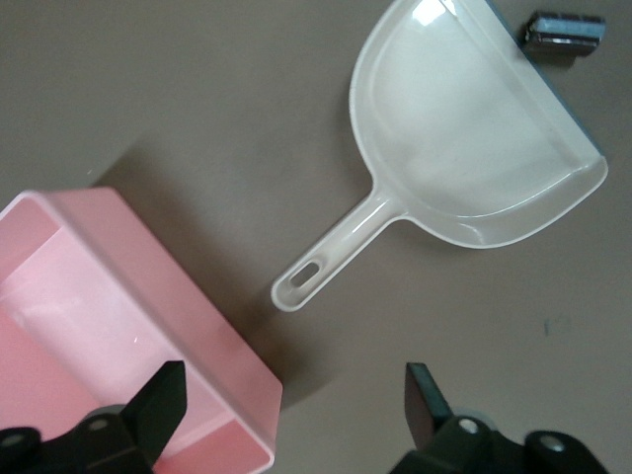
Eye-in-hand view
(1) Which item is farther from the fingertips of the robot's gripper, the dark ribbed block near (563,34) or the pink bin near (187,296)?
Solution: dark ribbed block
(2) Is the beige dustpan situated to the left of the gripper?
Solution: no
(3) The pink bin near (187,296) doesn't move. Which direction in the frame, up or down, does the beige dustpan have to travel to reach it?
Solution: down
